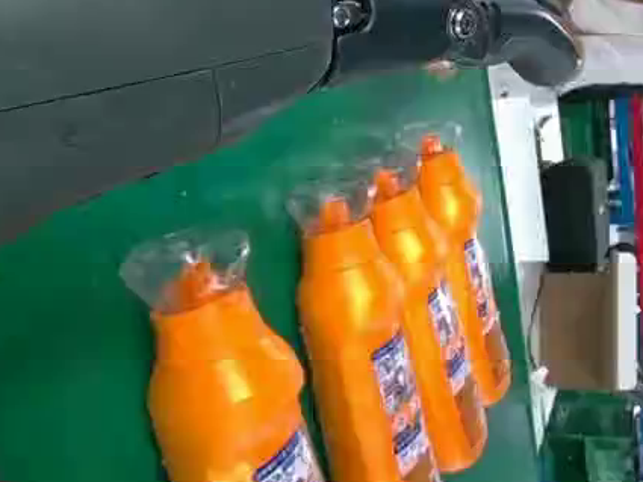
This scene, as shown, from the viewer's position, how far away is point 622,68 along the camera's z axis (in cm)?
121.6

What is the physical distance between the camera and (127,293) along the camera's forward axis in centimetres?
36.4

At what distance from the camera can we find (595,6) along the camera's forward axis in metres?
1.14

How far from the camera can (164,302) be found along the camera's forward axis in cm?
34.1

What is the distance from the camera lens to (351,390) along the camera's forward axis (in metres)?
0.46

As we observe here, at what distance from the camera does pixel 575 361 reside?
1.09 m

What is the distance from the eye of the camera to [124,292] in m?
0.36

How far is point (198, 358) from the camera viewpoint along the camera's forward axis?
34.2 cm

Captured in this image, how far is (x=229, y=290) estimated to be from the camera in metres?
0.35
